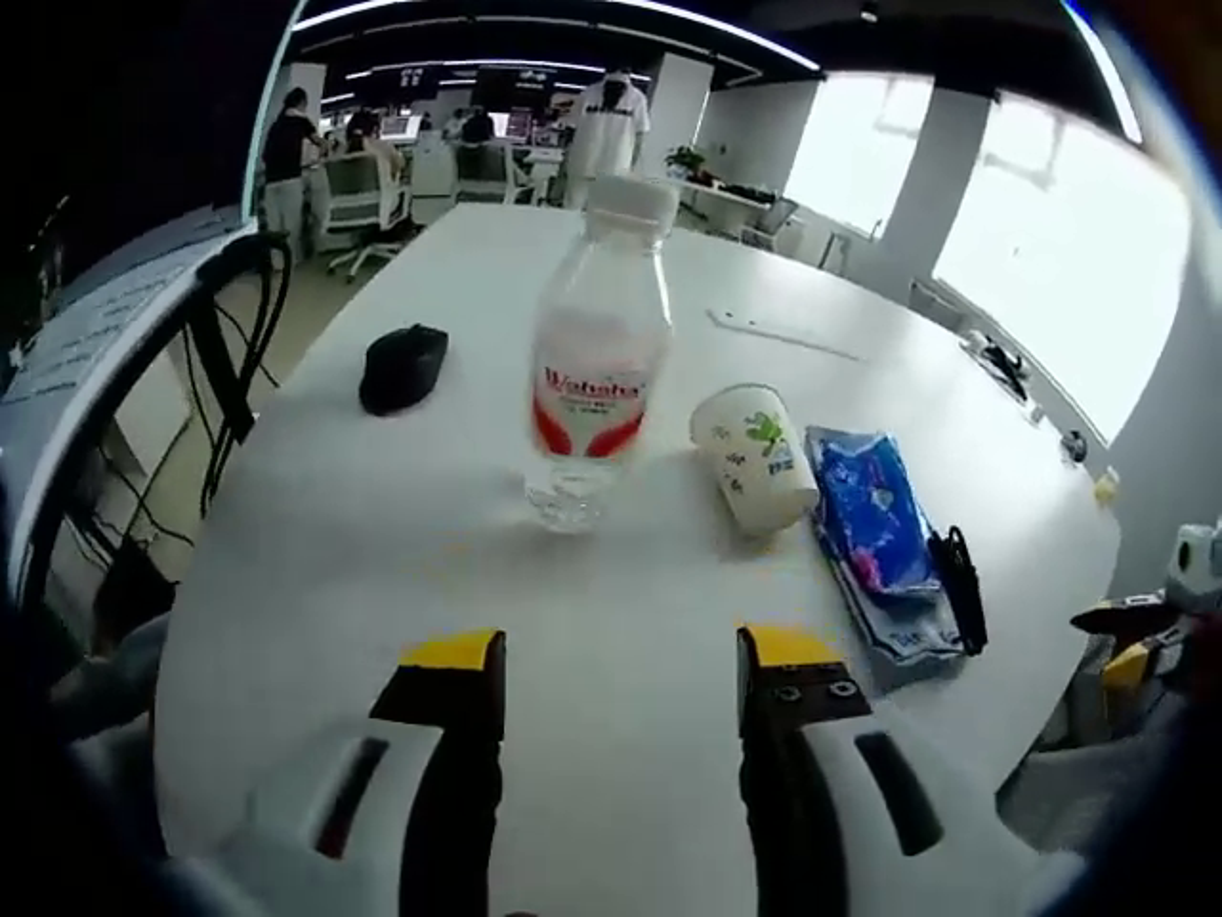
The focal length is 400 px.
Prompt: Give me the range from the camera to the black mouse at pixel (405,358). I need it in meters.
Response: Somewhere near 0.252 meters.

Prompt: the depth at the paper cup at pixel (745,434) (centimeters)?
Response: I'd say 23.1 centimeters.

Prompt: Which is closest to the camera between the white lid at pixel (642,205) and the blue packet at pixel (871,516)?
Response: It looks like the white lid is nearer.

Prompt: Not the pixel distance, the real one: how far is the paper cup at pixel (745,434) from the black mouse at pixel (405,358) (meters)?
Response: Approximately 0.235 meters.

